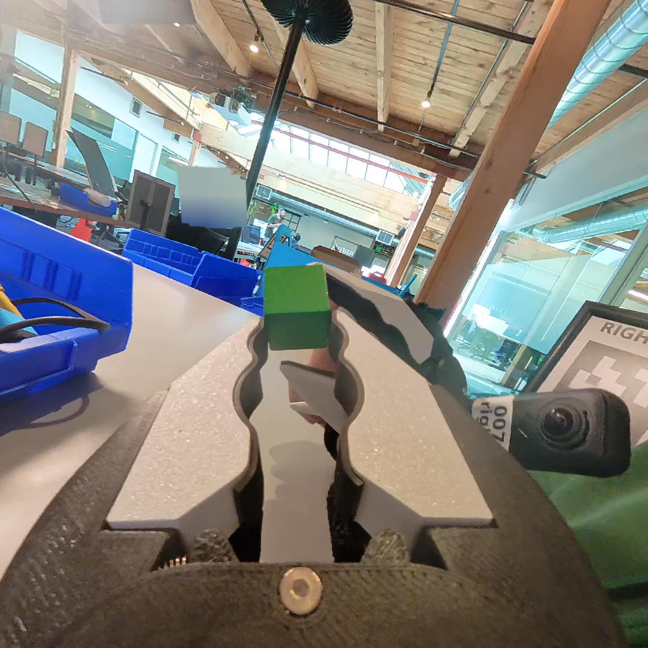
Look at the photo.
Order point (416,444) and point (483,213) by distance to the camera: which is closest?
[A] point (416,444) [B] point (483,213)
[A]
Could you work out the distance between point (556,136) and point (483,213)?
[A] 6.84 metres [B] 2.55 metres [C] 4.17 metres [D] 1.55 metres
[C]
Depth estimate for point (440,69), please.
[A] 4.43 metres [B] 3.01 metres
[A]
Guess how far point (269,511) is from the lens.
[A] 0.22 metres [B] 0.12 metres [C] 0.06 metres
[A]
Estimate how far point (143,375) lies from point (440,69) in the physical scene.
[A] 3.64 metres [B] 5.24 metres
[B]
the camera and point (297,6) less than 2 metres apart?
[A] No [B] Yes
[B]
Tell me if point (143,375) is farther away than point (556,136).
[A] No [B] Yes
[A]
